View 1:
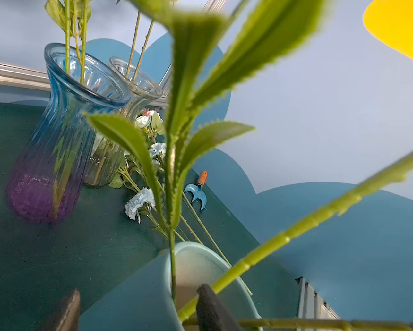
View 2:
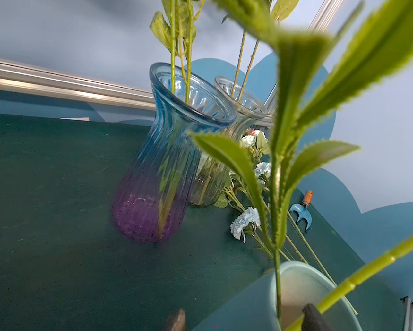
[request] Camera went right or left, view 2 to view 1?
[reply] right
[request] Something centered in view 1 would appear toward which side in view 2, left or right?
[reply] right
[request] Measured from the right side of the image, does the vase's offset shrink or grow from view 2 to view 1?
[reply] grow
